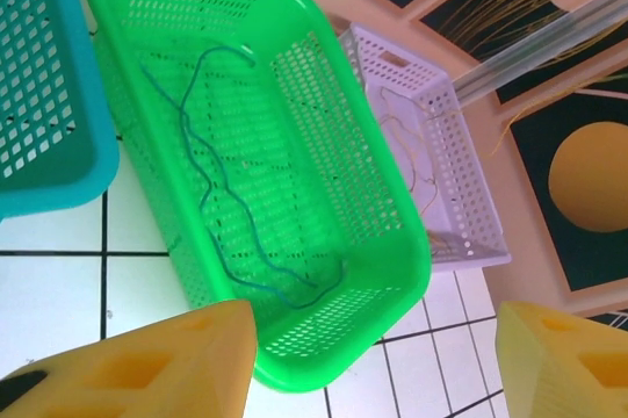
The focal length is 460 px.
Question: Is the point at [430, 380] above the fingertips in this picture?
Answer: No.

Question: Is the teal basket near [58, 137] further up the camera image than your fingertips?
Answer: Yes.

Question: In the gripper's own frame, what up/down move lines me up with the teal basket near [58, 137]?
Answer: 1.7 inches down.

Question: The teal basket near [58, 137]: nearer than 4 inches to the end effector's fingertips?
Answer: No.

